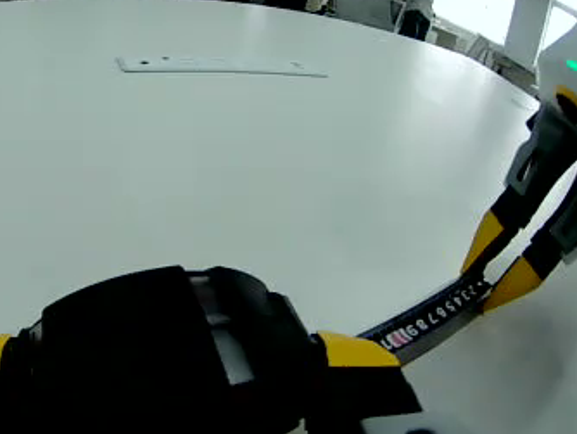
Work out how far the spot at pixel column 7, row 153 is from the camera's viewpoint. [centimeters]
Roughly 20.0 cm.

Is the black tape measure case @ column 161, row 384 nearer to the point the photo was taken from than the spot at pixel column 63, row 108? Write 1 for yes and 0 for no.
1

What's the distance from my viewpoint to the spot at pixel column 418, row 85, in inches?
That's 26.1 in.

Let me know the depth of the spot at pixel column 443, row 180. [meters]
The camera is 0.356 m from the spot at pixel column 443, row 180.

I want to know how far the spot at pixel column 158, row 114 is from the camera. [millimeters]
I'd say 296 mm.

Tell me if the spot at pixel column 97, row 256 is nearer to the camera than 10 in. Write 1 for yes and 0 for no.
1

